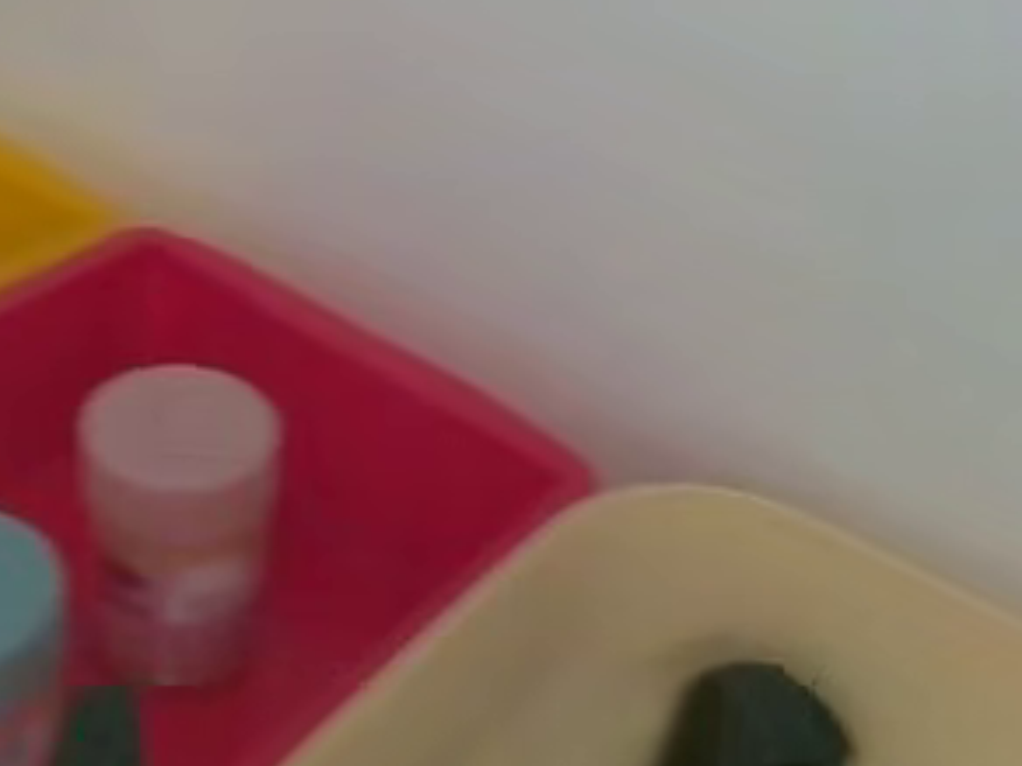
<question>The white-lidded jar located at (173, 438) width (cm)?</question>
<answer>approx. 4.3 cm</answer>
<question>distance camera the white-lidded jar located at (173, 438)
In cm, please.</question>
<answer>approx. 34.4 cm</answer>
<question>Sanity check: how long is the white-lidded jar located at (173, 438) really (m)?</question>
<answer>approx. 0.088 m</answer>
